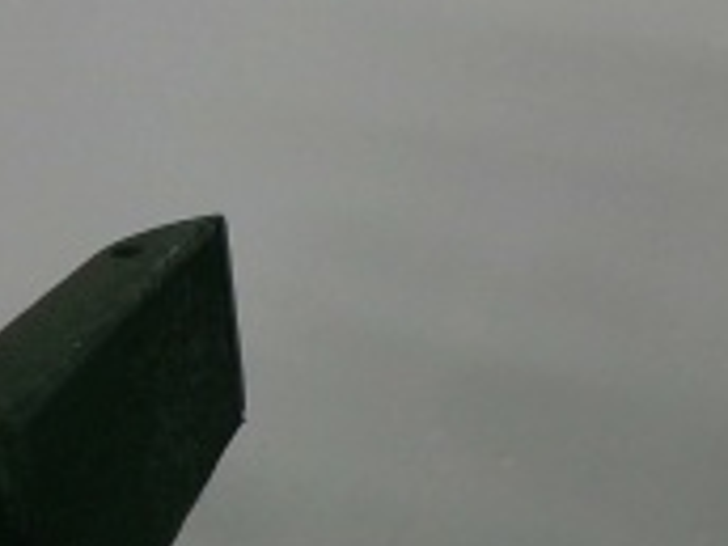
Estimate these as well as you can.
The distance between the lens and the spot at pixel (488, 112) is 157 mm.
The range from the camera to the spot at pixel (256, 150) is 162 mm.
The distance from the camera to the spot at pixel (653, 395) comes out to 127 mm.
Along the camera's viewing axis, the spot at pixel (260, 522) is 129 mm out.
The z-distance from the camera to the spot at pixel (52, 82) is 178 mm.
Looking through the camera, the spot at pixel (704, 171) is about 144 mm away.
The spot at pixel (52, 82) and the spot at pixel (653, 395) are 121 mm apart.
